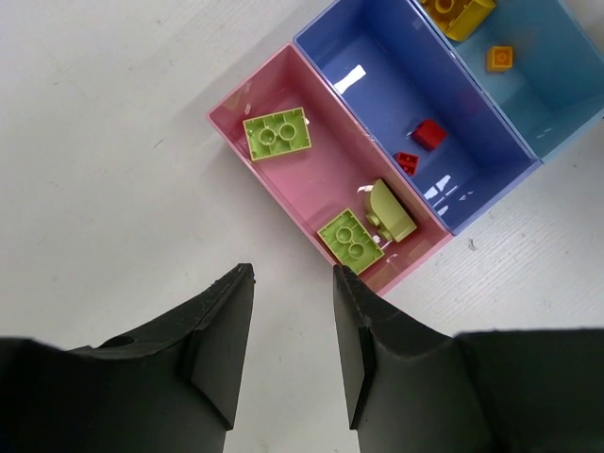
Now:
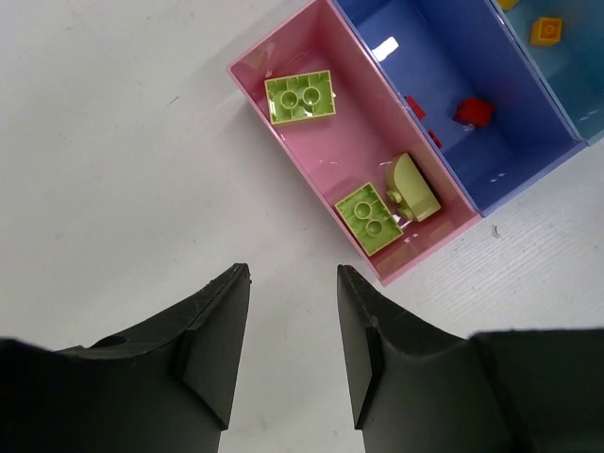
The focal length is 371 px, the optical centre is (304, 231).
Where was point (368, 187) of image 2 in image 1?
[347, 213]
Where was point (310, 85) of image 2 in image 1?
[286, 122]
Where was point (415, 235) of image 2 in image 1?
[395, 255]
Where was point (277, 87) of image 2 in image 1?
[255, 125]
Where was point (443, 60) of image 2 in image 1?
[407, 90]
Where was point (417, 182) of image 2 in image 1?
[392, 205]
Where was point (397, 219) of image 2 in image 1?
[378, 240]
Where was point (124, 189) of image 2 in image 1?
[115, 230]
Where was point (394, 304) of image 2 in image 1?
on the gripper
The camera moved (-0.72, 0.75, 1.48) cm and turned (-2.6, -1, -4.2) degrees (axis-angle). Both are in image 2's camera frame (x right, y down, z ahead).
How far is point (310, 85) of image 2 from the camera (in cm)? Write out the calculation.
Match in image 1: (286, 122)
Lens distortion: small
Without the rotation = (286, 122) rotated by (2.6, 1, 4.2) degrees = (301, 103)
Parallax in y = 103 - 85 = 18 px
Pixels from centre = 103 - 231 = -128 px
Depth = (focal length * move down - pixels from centre * move ahead) / parallax = (371 * 0.75 - (-128) * 1.48) / 18 = (278.25 - (-189.44)) / 18 = 467.69 / 18 = 26.0 cm
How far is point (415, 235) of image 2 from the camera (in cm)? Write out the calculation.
Match in image 1: (395, 255)
Lens distortion: small
Without the rotation = (395, 255) rotated by (2.6, 1, 4.2) degrees = (400, 245)
Parallax in x = 400 - 415 = -15 px
Pixels from centre = 400 - 304 = 96 px
Depth = (focal length * move right - pixels from centre * move ahead) / parallax = (371 * (-0.72) - 96 * 1.48) / (-15) = (-267.12 - 142.08) / (-15) = -409.2 / (-15) = 27.3 cm
